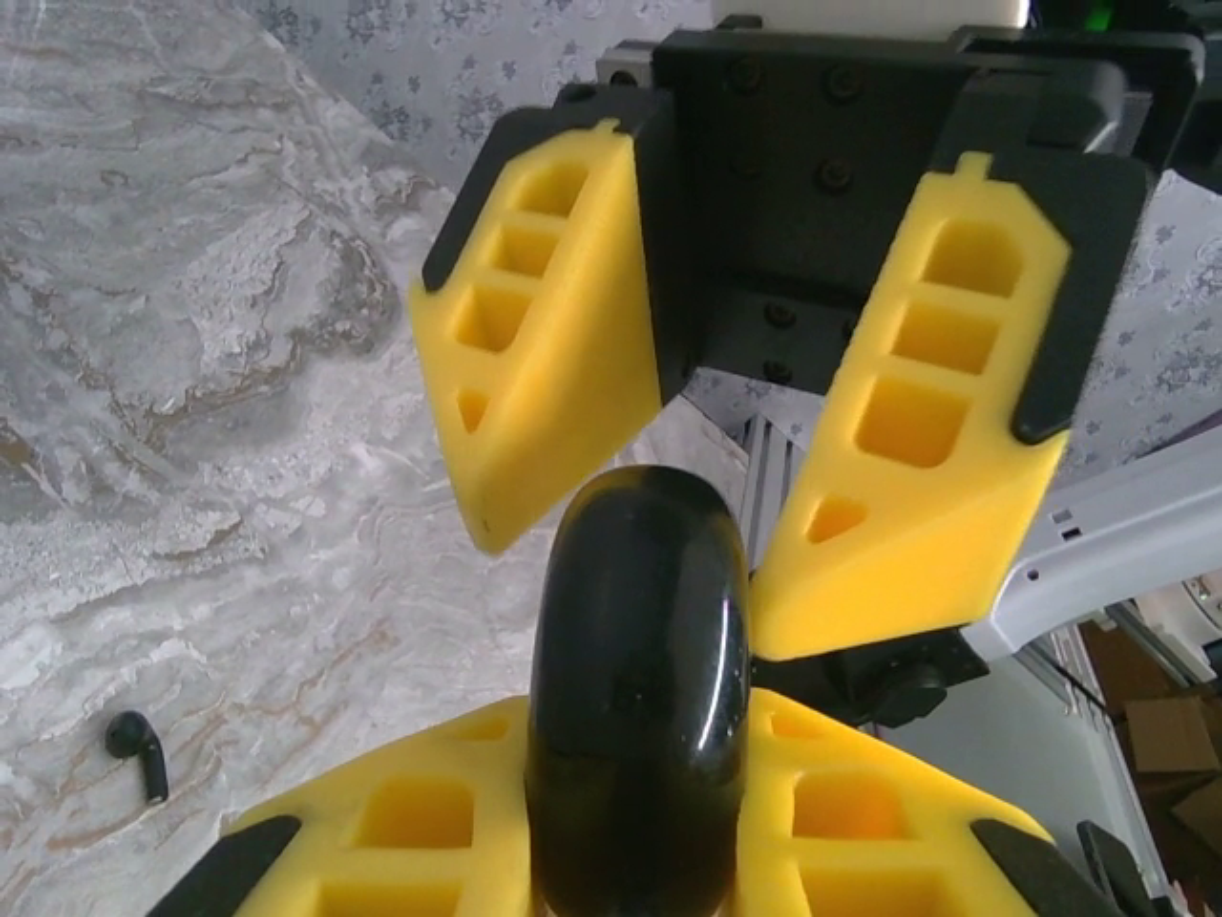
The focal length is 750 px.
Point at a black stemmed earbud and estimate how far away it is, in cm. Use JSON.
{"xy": [128, 734], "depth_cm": 25.0}
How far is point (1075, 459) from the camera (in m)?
0.692
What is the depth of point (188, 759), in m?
0.263
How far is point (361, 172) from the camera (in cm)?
53.1
